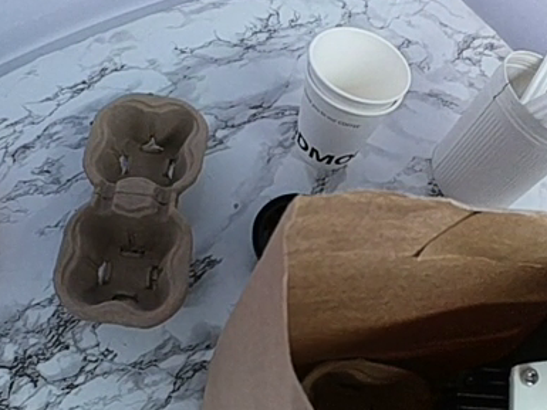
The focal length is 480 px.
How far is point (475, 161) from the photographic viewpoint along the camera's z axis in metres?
0.44

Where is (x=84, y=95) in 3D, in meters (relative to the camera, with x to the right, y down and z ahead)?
(-0.201, -0.121, 0.481)

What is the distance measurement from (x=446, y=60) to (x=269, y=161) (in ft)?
1.02

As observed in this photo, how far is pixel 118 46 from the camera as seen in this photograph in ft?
1.71

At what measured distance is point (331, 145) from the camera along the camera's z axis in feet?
1.44

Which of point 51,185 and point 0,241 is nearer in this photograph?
point 0,241

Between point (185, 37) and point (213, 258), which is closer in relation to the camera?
point (213, 258)

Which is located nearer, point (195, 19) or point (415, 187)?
point (415, 187)

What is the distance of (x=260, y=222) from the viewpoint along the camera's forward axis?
42.1cm

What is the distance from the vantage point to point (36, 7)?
480 millimetres

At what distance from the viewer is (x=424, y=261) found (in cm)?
17.1

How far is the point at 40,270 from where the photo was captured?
38.6 cm

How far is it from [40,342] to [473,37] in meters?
0.68

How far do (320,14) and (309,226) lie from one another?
532 millimetres

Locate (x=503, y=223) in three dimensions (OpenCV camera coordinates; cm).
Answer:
(7.8, 0.5, 15.0)

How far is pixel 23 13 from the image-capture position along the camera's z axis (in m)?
0.47

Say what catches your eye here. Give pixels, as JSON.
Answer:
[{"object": "loose black lid", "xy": [269, 217]}]

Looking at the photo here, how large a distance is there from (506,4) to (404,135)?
0.39 metres
